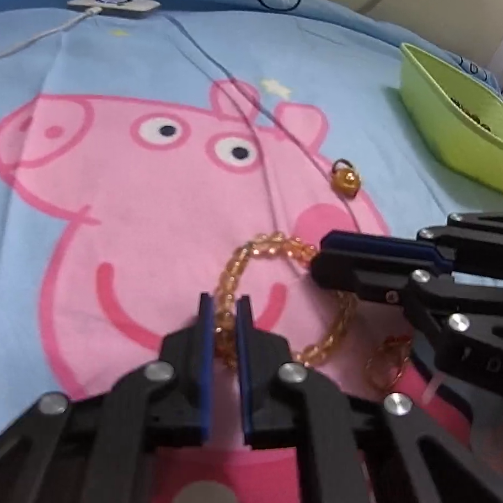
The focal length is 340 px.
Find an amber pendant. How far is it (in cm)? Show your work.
Position in the image: (347, 180)
Edges: (331, 169), (360, 190)
Apparent span = √((360 - 331)² + (190 - 169)²) = 36 px
Physical span ≈ 2.1 cm
Depth = focal length · physical span / apparent span = 340 · 2.1 / 36 = 19.8 cm
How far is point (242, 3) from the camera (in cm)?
34.0
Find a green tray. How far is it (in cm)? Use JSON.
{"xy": [466, 127], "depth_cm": 19.7}
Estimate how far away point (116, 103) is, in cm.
19.5
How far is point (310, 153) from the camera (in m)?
0.202
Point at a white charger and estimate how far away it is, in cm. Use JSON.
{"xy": [114, 4], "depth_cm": 28.7}
